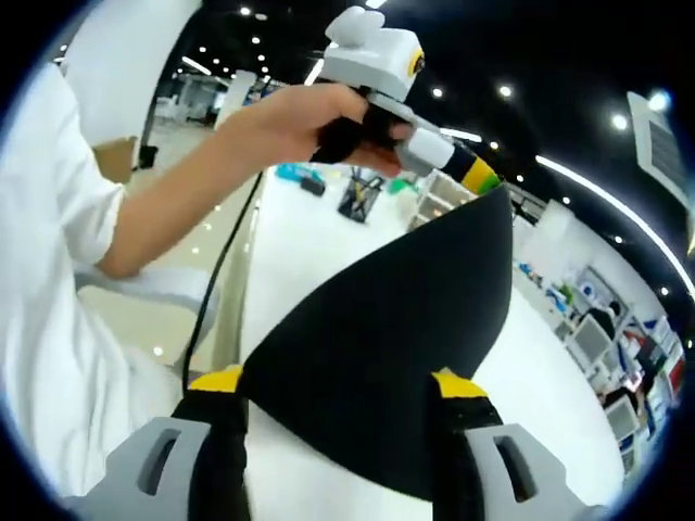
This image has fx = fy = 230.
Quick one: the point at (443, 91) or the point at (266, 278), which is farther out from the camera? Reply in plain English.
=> Of the point at (266, 278) and the point at (443, 91), the more distant from the viewpoint is the point at (443, 91).
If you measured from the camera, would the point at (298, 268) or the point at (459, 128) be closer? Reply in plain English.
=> Of the point at (298, 268) and the point at (459, 128), the lower depth value goes to the point at (298, 268).
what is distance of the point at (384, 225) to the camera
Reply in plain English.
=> Judging by eye, the point at (384, 225) is 26.7 in from the camera.
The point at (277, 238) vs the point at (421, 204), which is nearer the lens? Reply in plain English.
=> In the comparison between the point at (277, 238) and the point at (421, 204), the closer to the camera is the point at (277, 238).
